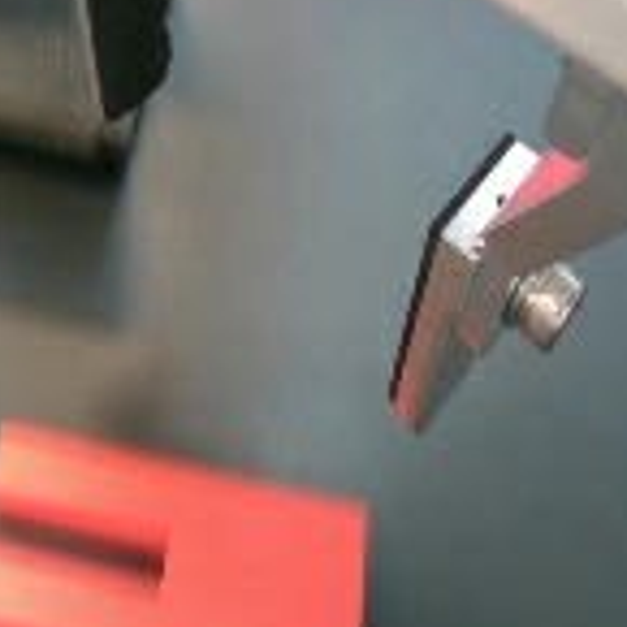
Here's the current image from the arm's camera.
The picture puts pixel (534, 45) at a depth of 30cm.
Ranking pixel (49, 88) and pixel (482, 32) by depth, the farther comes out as pixel (482, 32).
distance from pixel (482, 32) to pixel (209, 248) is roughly 14cm
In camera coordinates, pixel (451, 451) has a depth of 21cm.
